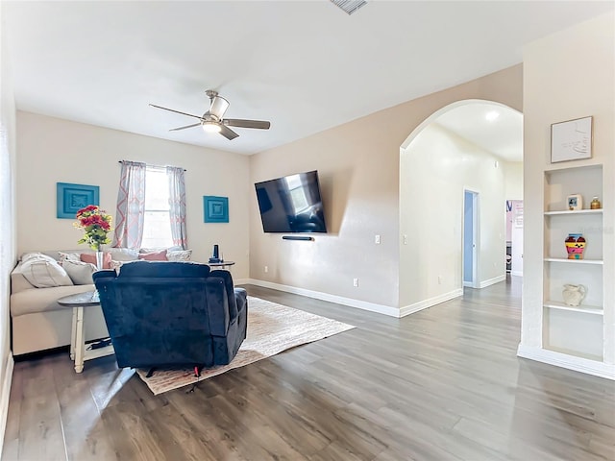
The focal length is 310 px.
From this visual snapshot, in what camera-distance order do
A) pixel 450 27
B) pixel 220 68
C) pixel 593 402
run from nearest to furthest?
pixel 593 402
pixel 450 27
pixel 220 68

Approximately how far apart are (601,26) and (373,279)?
11.6ft

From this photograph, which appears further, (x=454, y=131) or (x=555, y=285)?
(x=454, y=131)

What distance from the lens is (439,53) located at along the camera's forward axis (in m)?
3.02

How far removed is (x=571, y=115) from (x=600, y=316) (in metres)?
1.80

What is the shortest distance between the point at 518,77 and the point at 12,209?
591 cm

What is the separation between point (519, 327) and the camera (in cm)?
388

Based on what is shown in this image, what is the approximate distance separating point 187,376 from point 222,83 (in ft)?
10.3

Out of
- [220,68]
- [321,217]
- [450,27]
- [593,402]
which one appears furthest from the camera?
[321,217]

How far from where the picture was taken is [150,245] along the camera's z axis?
5805 mm

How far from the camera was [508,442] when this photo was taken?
180 centimetres

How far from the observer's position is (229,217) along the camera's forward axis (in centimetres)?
689

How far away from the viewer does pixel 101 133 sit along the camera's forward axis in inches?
205

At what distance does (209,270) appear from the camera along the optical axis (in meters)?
2.38

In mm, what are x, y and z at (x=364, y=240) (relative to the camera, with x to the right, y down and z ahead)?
(894, 158, 4852)

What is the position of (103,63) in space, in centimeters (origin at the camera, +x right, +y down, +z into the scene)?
(-210, -171, 319)

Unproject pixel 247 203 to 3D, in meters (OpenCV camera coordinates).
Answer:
(-1.40, -0.64, 7.23)

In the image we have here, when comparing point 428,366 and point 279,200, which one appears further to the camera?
point 279,200

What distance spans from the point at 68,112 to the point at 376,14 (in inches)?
179

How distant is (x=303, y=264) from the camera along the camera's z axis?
591cm

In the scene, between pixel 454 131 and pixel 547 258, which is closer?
pixel 547 258

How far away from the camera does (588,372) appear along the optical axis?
2662 millimetres

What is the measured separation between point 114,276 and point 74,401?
0.92m
